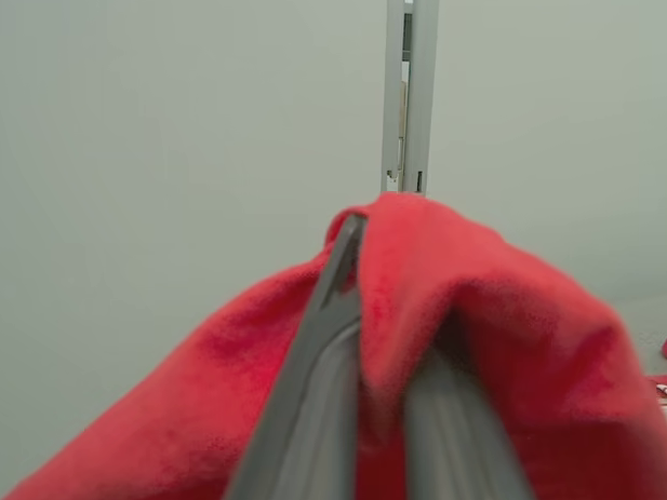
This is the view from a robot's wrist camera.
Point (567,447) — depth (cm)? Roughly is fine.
7 cm.
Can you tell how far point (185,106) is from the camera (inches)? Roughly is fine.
26 in.
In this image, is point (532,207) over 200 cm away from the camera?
No.
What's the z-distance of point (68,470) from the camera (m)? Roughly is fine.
0.08 m.
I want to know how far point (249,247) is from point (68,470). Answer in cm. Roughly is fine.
67 cm.
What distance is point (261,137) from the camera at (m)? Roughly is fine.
0.71 m.
